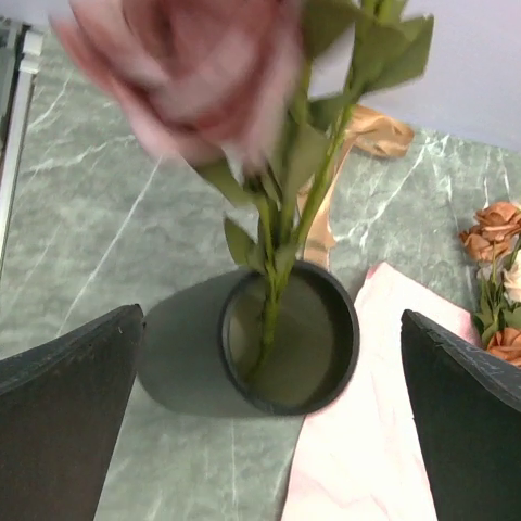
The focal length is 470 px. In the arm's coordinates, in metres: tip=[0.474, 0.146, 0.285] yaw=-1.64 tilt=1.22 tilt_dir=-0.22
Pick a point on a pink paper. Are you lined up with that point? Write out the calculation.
Pink paper: at (359, 480)
Going straight down, the gripper lands at: (227, 339)
Error right in the picture ≈ 0.187 m
Error up in the picture ≈ -0.090 m
Picture right, in the arm's axes = (cos(yaw), sin(yaw)) = (cos(-1.64), sin(-1.64)) = (-0.069, -0.998)
Picture up, in the arm's axes = (-sin(yaw), cos(yaw)) = (0.998, -0.069)
Move = error right × picture right + error up × picture up = 0.187 × (-0.069, -0.998) + (-0.090) × (0.998, -0.069) = (-0.103, -0.180) m
Goal = tip + move = (0.474, 0.146) + (-0.103, -0.180) = (0.371, -0.034) m
Length of the move = √((-0.103)² + (-0.180)²) = 0.207 m
Lined up (within 0.02 m)? 0.207 ≥ 0.02, so no
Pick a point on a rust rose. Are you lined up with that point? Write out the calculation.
Rust rose: at (509, 346)
Going straight down, the gripper lands at: (227, 339)
Error right in the picture ≈ 0.316 m
Error up in the picture ≈ 0.031 m
Picture right, in the arm's axes = (cos(yaw), sin(yaw)) = (cos(-1.64), sin(-1.64)) = (-0.069, -0.998)
Picture up, in the arm's axes = (-sin(yaw), cos(yaw)) = (0.998, -0.069)
Move = error right × picture right + error up × picture up = 0.316 × (-0.069, -0.998) + 0.031 × (0.998, -0.069) = (0.009, -0.318) m
Goal = tip + move = (0.474, 0.146) + (0.009, -0.318) = (0.483, -0.172) m
Length of the move = √(0.009² + (-0.318)²) = 0.318 m
Lined up (within 0.02 m)? 0.318 ≥ 0.02, so no
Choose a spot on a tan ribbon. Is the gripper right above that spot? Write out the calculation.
Tan ribbon: at (378, 135)
Going straight down, the gripper lands at: (227, 339)
Error right in the picture ≈ 0.205 m
Error up in the picture ≈ 0.257 m
Picture right, in the arm's axes = (cos(yaw), sin(yaw)) = (cos(-1.64), sin(-1.64)) = (-0.069, -0.998)
Picture up, in the arm's axes = (-sin(yaw), cos(yaw)) = (0.998, -0.069)
Move = error right × picture right + error up × picture up = 0.205 × (-0.069, -0.998) + 0.257 × (0.998, -0.069) = (0.242, -0.222) m
Goal = tip + move = (0.474, 0.146) + (0.242, -0.222) = (0.716, -0.076) m
Length of the move = √(0.242² + (-0.222)²) = 0.328 m
Lined up (within 0.02 m)? 0.328 ≥ 0.02, so no
